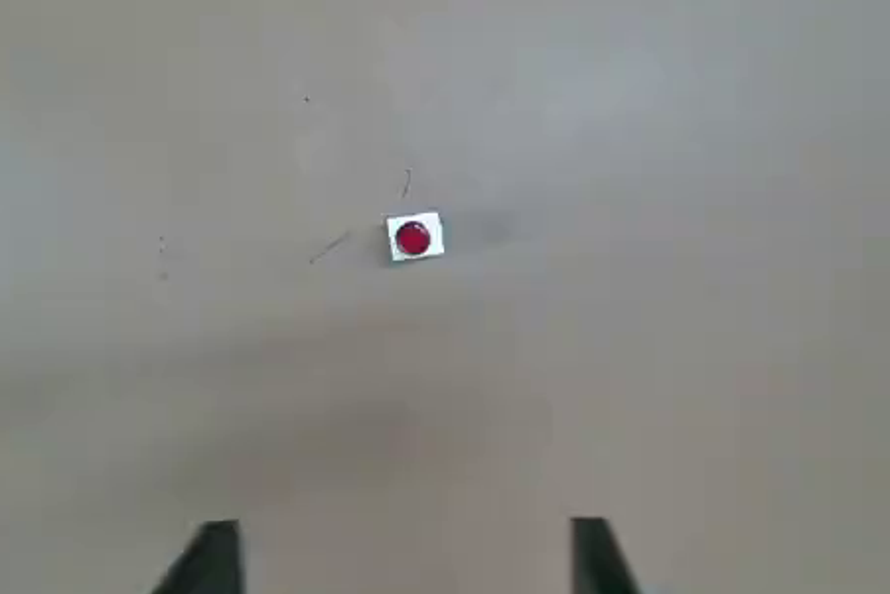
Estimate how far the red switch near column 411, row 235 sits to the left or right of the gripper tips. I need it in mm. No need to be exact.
left 21 millimeters
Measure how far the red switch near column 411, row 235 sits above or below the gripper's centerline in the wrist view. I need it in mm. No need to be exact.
up 37 millimeters
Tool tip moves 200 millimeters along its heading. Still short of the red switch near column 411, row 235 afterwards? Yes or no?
yes
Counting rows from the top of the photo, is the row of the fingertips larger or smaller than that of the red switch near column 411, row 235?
larger
